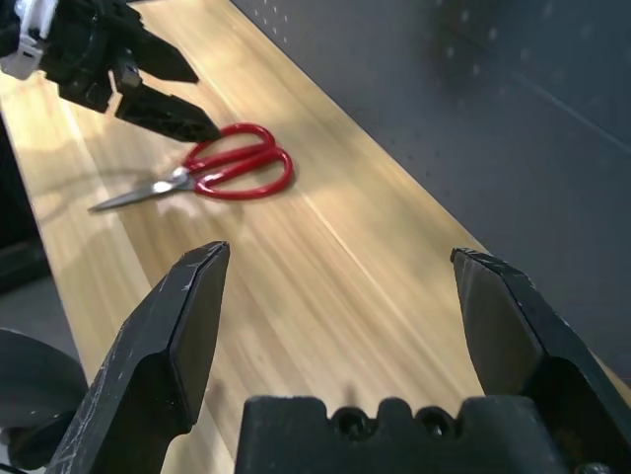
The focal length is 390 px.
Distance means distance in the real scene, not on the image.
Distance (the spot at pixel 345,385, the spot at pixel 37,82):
40.8cm
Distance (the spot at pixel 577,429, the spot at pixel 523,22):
22.7cm
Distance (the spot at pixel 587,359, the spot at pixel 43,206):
34.5cm
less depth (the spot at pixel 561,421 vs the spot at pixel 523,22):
the spot at pixel 561,421
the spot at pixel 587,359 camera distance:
7.7cm
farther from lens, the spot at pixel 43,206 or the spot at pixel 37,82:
the spot at pixel 37,82
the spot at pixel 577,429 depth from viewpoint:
7.4cm
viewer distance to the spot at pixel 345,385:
24.2cm
